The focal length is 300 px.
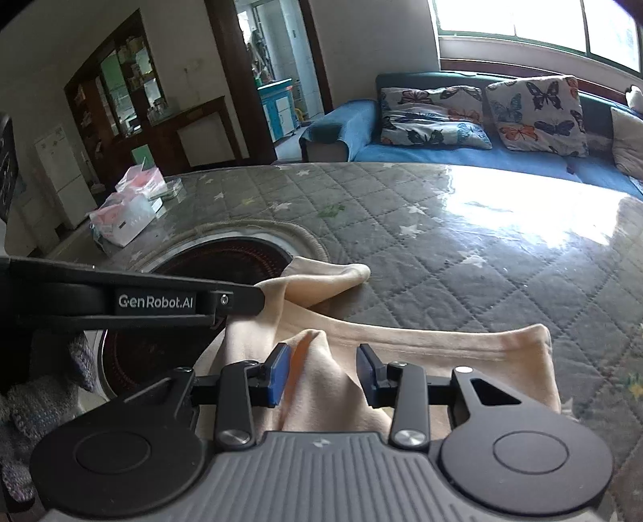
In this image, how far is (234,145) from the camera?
2272 mm

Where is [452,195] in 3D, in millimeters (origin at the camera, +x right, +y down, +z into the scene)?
(161, -102, 332)

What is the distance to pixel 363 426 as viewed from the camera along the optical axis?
130 mm

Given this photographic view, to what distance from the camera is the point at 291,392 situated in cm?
14.8

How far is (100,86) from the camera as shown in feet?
7.914

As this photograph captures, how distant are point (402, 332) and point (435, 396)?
0.110 m

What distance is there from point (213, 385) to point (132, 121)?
4.480 m

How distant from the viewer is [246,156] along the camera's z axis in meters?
2.385

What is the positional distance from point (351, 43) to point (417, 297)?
1.968m

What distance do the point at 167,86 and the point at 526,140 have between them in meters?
2.797

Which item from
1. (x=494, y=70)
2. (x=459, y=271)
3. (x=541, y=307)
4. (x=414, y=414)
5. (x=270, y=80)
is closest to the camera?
(x=414, y=414)

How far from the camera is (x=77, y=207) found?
2637 millimetres

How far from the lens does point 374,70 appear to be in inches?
61.13

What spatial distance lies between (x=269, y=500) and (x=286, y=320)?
182 mm

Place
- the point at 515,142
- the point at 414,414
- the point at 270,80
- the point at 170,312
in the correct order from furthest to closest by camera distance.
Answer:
the point at 270,80 → the point at 515,142 → the point at 170,312 → the point at 414,414

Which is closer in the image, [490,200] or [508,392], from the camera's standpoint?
[508,392]

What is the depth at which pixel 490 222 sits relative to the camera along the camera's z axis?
0.915ft

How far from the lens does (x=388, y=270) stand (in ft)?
0.846

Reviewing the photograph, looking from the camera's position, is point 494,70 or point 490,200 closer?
point 490,200

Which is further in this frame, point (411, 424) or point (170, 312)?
point (170, 312)

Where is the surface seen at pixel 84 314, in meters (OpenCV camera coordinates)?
(-0.074, 0.011, 0.072)

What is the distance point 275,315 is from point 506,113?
1.723 metres

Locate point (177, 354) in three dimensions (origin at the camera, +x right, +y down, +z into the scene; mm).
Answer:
(-123, 65, 231)
